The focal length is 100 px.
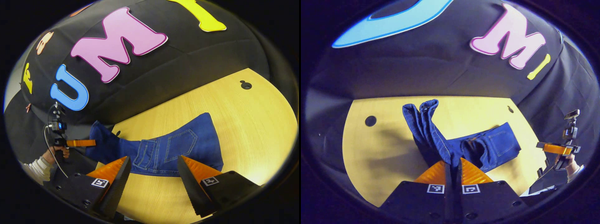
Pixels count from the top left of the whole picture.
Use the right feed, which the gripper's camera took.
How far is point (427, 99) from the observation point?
0.48 meters

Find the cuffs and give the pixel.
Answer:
(420,107)

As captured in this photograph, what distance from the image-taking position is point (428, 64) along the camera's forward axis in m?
0.27

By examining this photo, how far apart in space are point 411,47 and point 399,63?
65 mm

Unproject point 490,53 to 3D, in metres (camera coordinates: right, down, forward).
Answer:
(0.131, -0.225, 0.262)

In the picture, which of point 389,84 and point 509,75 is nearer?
point 389,84

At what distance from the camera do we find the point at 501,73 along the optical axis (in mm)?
394

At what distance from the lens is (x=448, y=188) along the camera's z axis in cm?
6.0

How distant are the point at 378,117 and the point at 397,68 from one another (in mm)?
248

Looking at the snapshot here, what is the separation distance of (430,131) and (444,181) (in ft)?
0.24

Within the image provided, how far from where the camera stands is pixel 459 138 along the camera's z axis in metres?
0.39

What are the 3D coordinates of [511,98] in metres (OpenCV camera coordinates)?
(0.562, -0.147, 0.798)

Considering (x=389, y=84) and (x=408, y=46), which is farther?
(x=389, y=84)

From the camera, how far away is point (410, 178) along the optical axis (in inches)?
9.28

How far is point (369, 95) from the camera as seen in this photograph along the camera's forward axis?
0.31m

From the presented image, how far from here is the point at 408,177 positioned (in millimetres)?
236

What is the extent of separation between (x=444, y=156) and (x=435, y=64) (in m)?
0.28

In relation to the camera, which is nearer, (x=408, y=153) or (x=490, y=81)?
(x=408, y=153)
